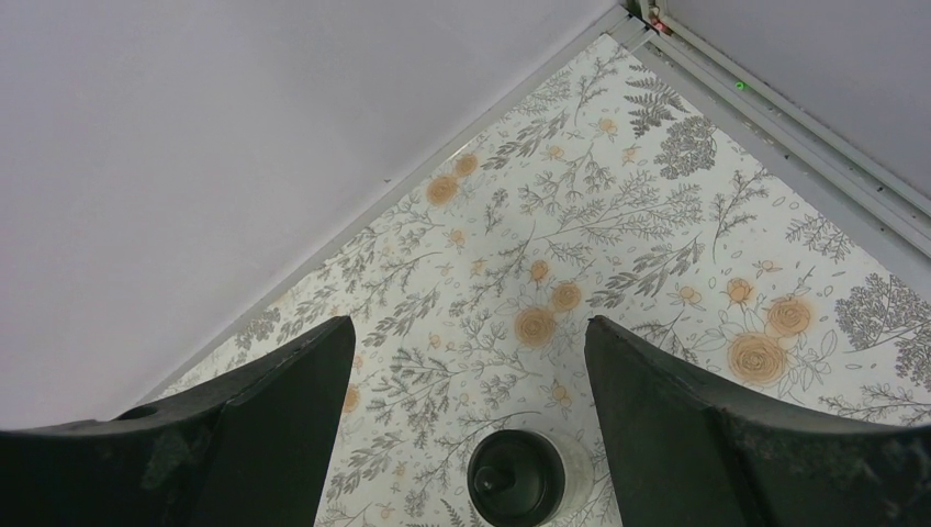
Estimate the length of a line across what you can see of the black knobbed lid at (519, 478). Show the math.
Actual size ≈ 6.3 cm
Endpoints: (468, 478), (564, 478)
Size in the image = 564 − 468 = 96 px
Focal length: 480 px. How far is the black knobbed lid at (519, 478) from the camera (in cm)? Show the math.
Depth = focal length × actual size ÷ size in the image = 480 × 6.3 ÷ 96 = 31.5 cm
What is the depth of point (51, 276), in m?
0.48
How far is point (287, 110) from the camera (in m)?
0.46
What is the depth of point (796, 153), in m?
0.41
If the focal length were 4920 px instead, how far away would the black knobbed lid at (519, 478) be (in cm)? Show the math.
Depth = focal length × actual size ÷ size in the image = 4920 × 6.3 ÷ 96 = 322.9 cm
